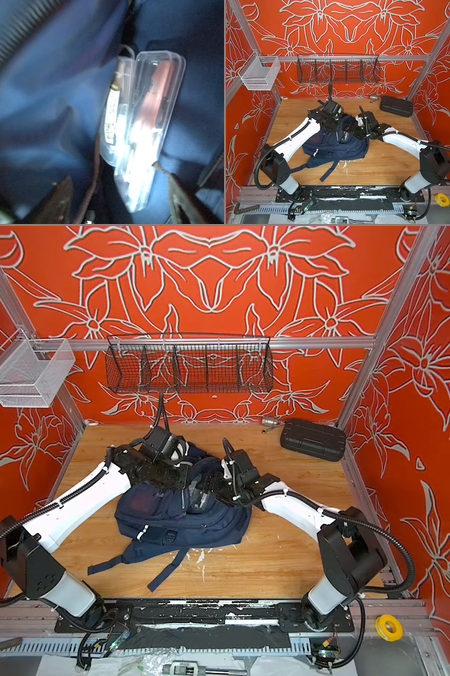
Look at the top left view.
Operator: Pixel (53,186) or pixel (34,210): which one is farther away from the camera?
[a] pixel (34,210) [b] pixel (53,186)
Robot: b
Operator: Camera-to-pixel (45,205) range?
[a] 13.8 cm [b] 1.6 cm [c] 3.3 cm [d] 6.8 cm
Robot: d
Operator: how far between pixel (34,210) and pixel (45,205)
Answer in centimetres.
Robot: 0.5 cm
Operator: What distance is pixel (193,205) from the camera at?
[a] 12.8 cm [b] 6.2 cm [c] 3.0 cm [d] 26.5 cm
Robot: b
